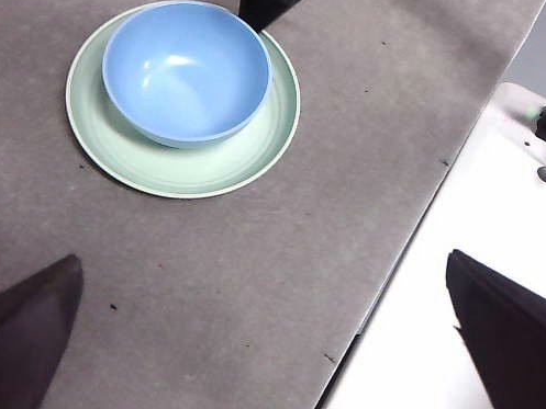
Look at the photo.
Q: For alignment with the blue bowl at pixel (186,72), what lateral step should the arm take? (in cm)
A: 7.9 cm to the left.
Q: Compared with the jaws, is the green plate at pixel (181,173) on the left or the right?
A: Left.
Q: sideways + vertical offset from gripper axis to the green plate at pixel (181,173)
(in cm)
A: 7.2 cm to the left, 9.8 cm down.
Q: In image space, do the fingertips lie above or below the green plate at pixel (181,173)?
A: Below.
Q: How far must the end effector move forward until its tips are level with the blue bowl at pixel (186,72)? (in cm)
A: Approx. 37.4 cm.
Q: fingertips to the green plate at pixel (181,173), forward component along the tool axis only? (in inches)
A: Approx. 11.0 in.
